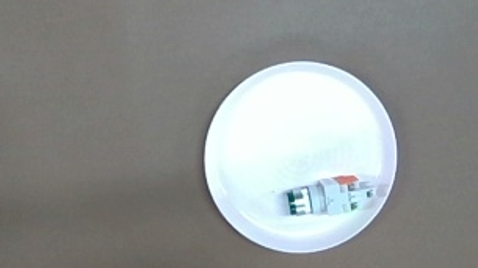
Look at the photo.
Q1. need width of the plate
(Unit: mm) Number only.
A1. 186

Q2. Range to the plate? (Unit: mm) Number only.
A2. 592

